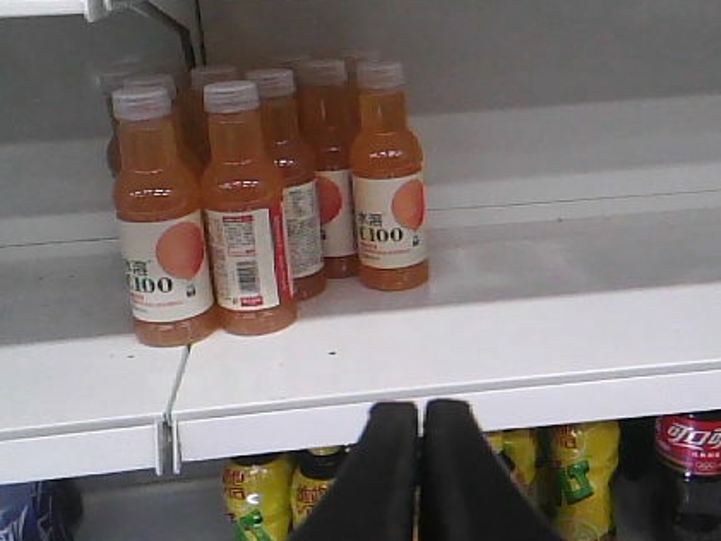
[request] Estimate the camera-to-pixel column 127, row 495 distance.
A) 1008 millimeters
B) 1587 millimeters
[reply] A) 1008 millimeters
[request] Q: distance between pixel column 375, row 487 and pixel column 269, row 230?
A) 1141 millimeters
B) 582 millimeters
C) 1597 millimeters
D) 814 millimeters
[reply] B) 582 millimeters
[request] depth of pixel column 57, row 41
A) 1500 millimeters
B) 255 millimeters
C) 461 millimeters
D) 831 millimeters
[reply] D) 831 millimeters
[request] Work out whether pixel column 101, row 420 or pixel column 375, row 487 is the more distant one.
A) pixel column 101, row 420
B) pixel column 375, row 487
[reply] A) pixel column 101, row 420
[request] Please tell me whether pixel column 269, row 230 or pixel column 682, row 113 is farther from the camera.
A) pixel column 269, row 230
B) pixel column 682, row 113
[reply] B) pixel column 682, row 113
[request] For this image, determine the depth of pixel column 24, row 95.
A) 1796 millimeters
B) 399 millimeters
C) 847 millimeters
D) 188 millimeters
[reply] C) 847 millimeters
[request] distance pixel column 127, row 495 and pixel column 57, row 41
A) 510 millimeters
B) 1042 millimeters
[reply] A) 510 millimeters
